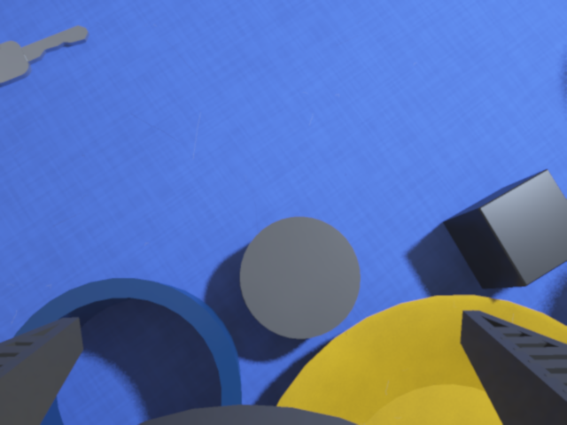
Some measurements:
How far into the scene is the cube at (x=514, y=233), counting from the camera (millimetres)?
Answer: Approx. 216 millimetres.
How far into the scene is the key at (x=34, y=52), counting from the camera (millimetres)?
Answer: Approx. 247 millimetres.
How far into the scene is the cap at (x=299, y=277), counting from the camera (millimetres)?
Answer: Approx. 218 millimetres.
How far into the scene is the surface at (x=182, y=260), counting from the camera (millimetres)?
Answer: Approx. 239 millimetres.
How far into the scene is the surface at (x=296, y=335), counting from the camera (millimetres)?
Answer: Approx. 213 millimetres.
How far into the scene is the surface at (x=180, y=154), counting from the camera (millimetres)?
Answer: Approx. 248 millimetres.
